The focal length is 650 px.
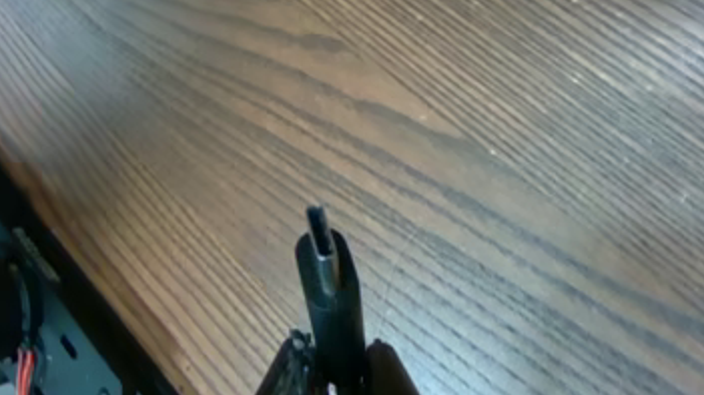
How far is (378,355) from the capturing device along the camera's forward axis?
0.089 m

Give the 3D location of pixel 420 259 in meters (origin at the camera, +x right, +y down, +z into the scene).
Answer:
(0.029, 0.025, 0.276)

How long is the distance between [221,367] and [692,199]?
23.2 cm

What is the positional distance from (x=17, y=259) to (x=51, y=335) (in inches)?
1.91

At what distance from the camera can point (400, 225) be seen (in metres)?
0.279

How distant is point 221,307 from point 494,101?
173 mm

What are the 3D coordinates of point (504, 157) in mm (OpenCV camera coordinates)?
(59, -16, 253)

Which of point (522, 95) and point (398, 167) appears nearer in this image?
point (522, 95)

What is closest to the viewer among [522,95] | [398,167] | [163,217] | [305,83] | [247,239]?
[522,95]

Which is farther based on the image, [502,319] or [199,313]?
[199,313]

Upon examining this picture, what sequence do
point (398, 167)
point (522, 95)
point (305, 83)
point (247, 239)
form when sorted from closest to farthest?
point (522, 95)
point (398, 167)
point (305, 83)
point (247, 239)

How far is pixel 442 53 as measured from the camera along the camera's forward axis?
0.859 ft

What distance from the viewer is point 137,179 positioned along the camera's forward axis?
0.359m

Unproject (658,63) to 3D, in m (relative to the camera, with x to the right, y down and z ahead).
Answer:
(0.107, -0.047, 0.222)

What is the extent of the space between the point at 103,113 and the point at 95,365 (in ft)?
0.450

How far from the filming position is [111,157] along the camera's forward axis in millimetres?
368

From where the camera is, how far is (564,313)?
24.7 centimetres

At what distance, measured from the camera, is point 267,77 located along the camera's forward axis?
308 mm

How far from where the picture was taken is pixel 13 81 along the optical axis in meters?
0.411

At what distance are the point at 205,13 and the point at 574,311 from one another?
8.76 inches

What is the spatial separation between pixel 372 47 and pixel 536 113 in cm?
7.7

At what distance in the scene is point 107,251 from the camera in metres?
0.375

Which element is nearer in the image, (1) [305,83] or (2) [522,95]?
(2) [522,95]
